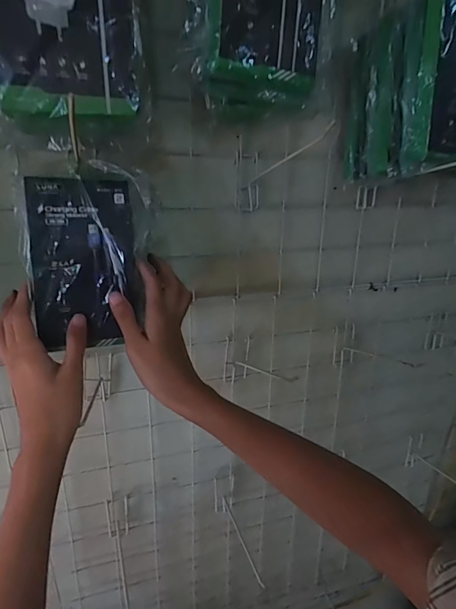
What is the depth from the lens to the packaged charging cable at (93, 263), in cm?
36.9
